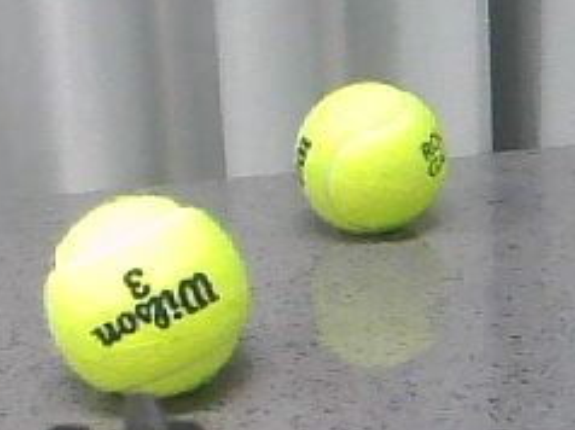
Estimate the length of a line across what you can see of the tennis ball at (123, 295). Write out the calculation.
True size ≈ 6.7 cm
Endpoints: (44, 295), (250, 295)
Apparent size = 250 − 44 = 206 px
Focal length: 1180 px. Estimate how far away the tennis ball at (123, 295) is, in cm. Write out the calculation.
Depth = focal length × true size ÷ apparent size = 1180 × 6.7 ÷ 206 = 38.4 cm
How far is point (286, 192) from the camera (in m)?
0.63
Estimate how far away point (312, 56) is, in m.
0.66
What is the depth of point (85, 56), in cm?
65.2
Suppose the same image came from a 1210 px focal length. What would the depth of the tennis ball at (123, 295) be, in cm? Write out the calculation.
Depth = focal length × true size ÷ apparent size = 1210 × 6.7 ÷ 206 = 39.4 cm
